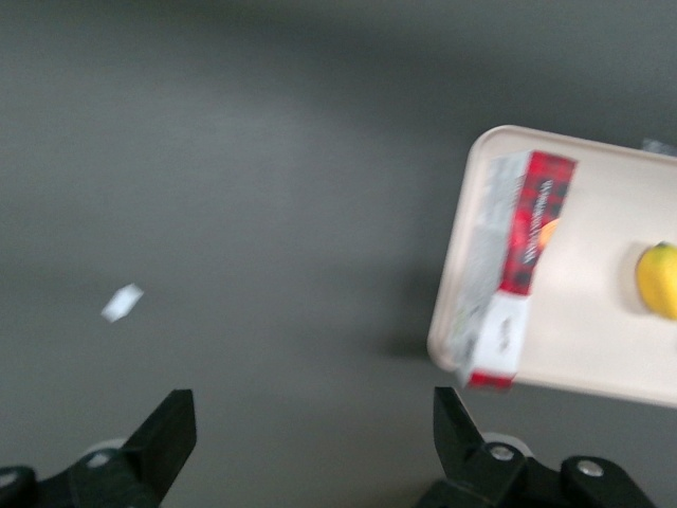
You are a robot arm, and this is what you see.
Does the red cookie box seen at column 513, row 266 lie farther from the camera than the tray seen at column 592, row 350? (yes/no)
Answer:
no
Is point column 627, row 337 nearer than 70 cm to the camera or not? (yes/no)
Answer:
yes
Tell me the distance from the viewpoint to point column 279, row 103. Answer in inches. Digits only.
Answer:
17
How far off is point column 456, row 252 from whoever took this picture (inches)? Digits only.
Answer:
18
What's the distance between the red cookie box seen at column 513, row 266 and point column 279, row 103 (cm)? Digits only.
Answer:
28
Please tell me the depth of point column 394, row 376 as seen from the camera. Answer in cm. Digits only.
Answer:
47
